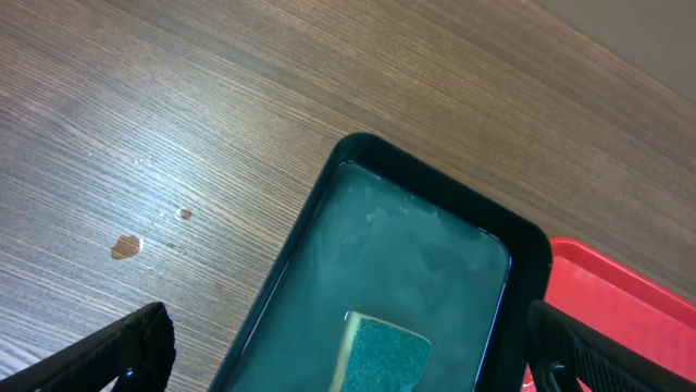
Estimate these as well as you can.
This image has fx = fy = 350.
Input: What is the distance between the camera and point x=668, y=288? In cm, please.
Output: 33.5 cm
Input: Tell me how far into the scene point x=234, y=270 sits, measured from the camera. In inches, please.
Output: 9.8 in
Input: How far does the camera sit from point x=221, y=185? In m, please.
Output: 0.262 m
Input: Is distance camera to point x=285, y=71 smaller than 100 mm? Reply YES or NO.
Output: NO
